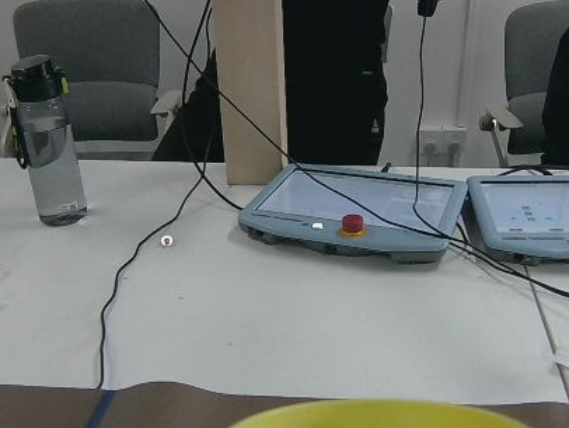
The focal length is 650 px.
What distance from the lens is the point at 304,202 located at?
96.2 cm

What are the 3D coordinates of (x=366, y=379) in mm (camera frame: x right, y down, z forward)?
(85, 171, 666)

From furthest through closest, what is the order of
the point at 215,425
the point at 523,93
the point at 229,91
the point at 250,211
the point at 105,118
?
the point at 105,118 > the point at 523,93 > the point at 229,91 > the point at 250,211 > the point at 215,425

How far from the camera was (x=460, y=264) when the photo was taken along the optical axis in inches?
33.62

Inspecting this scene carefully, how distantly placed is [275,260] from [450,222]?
247mm

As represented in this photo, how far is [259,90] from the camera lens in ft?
3.379

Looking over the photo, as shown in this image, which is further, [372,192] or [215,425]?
[372,192]

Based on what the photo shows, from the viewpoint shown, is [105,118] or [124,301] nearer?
[124,301]

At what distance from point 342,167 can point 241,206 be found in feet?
0.581

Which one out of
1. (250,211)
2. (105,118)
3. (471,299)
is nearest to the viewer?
(471,299)

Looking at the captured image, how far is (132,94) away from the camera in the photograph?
2048 mm

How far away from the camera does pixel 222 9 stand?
38.62 inches

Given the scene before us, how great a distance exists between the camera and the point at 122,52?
205.3 cm

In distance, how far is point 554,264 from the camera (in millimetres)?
837

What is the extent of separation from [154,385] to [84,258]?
1.429ft

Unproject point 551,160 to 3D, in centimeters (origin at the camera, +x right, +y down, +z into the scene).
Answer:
(63.3, -12.7, 151.7)

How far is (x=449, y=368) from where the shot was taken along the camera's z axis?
0.674 m

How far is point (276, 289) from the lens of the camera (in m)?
0.819

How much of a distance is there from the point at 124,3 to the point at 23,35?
327 millimetres

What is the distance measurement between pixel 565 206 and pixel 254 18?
533 mm

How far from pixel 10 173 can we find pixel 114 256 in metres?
0.386

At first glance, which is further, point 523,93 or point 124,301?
point 523,93

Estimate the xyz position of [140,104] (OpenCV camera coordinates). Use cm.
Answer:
(-43.7, -33.3, 204.1)
